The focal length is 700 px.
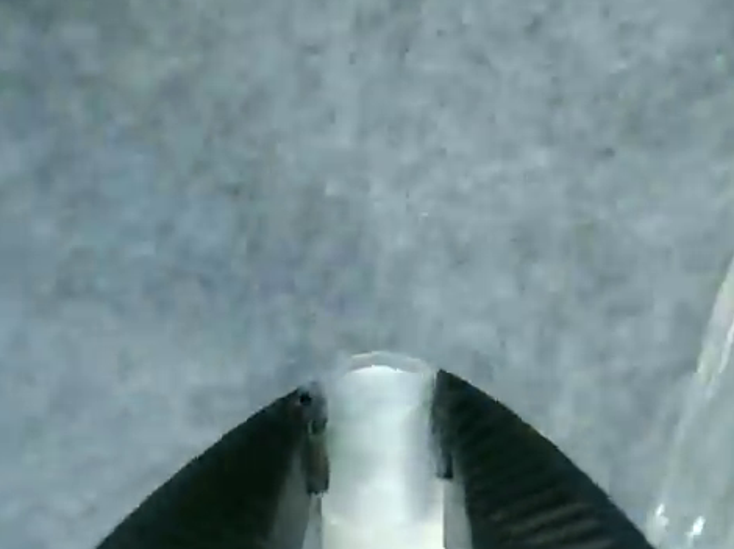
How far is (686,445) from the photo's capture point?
0.449 ft

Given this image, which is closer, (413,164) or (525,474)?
(525,474)

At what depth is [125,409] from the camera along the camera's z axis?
0.142 metres

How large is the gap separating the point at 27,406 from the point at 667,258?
127mm

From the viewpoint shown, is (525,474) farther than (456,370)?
No

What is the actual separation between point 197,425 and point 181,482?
0.041 metres

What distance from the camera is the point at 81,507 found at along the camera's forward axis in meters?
0.151

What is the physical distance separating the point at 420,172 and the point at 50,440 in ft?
0.307

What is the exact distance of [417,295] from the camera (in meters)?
0.130

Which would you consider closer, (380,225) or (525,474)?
(525,474)

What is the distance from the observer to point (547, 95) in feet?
0.385

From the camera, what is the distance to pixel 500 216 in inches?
4.89

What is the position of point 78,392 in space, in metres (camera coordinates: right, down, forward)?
(-0.058, 0.024, 0.141)

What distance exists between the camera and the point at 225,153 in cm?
12.4

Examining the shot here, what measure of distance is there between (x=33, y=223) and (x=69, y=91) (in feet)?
0.084

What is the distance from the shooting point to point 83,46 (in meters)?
0.119

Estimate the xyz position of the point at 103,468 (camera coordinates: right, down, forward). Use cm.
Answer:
(-5.5, 4.1, 14.7)

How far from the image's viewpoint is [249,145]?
123 mm

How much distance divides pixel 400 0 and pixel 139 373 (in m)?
0.084

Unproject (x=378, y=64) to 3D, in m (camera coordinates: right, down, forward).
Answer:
(0.002, -0.035, 0.117)

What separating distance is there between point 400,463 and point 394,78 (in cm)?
6.6
